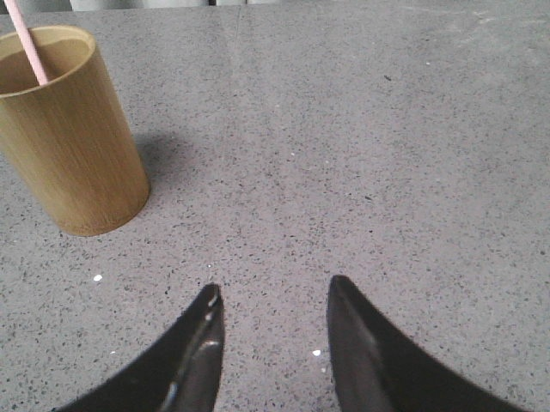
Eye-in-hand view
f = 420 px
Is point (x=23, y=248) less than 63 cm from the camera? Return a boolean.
true
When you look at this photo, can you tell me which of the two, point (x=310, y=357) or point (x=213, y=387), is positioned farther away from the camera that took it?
point (x=310, y=357)
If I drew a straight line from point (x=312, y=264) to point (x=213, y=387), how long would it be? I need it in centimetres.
21.2 cm
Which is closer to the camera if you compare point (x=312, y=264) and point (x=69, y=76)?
point (x=69, y=76)
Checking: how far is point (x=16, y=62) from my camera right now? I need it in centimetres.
28.3 cm
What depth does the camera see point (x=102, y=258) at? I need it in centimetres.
31.0 cm
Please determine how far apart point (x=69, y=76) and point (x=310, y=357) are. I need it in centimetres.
21.6 cm
